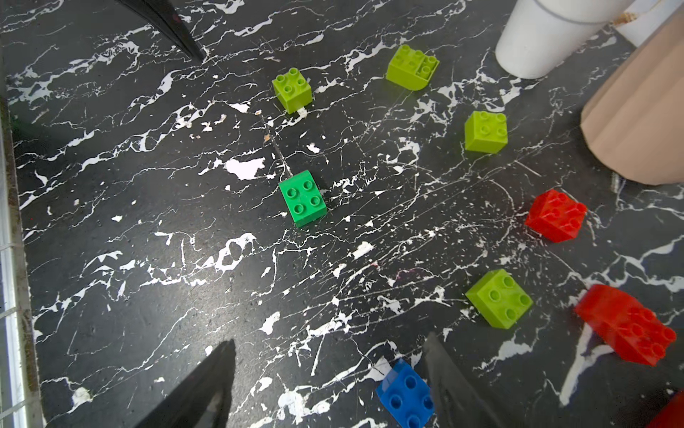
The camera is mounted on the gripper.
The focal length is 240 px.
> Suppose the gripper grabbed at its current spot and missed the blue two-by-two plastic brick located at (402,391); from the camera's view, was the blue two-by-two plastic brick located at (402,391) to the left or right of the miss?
right
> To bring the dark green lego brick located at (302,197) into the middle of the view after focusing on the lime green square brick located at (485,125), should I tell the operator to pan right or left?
left
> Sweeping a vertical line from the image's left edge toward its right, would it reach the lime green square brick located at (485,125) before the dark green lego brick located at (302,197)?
no
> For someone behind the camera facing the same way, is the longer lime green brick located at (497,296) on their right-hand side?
yes
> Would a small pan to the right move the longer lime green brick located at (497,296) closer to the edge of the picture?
no
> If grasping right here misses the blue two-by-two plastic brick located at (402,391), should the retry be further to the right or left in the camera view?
right
